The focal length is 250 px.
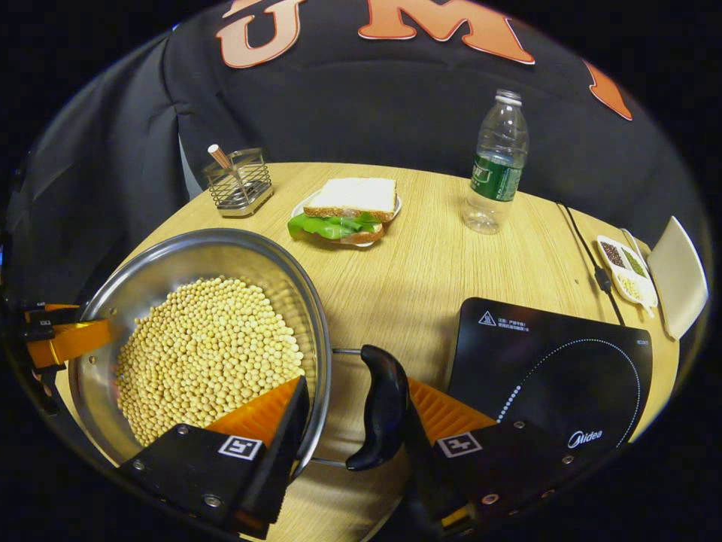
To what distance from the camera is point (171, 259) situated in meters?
0.178

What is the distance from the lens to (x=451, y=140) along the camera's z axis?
410 millimetres

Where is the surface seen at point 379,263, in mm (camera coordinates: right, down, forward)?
(20, -9, 261)

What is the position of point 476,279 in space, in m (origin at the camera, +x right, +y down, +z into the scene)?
(0.125, 0.010, 0.239)

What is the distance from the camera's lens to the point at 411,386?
119mm

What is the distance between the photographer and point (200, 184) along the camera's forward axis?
24.60 inches

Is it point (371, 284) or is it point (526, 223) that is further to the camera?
point (526, 223)

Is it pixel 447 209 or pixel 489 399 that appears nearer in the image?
pixel 489 399

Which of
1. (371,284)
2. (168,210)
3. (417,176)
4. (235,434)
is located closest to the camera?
(235,434)

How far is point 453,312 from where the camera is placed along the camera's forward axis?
212mm

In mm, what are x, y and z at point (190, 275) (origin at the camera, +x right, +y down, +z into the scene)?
(-168, 5, 195)

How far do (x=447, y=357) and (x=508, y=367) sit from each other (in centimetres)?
6.5

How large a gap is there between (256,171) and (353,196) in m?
0.211

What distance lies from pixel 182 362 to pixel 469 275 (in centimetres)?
30.2

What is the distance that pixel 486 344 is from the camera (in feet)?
0.444

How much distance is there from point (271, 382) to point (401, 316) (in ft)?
0.422

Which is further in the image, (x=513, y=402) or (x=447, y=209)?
(x=447, y=209)

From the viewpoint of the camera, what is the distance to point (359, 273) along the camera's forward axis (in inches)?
9.93

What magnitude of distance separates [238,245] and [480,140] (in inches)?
11.18

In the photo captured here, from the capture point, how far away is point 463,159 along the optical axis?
43.3 centimetres

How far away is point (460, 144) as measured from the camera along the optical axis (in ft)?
1.343

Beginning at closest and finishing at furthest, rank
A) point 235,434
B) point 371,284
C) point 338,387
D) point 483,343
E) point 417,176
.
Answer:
1. point 235,434
2. point 483,343
3. point 338,387
4. point 371,284
5. point 417,176

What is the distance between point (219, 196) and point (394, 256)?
0.918ft
